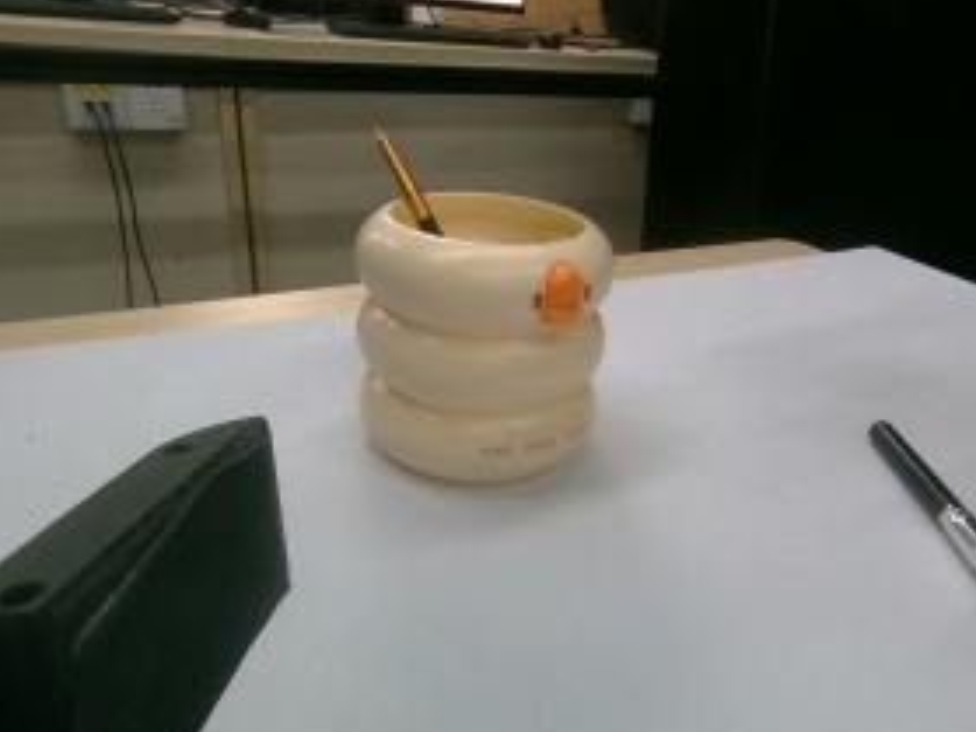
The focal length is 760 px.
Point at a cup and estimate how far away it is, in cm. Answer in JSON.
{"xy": [481, 316], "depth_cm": 26.8}
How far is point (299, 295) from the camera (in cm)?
52.4
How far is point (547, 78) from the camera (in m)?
1.24
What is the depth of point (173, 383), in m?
0.35
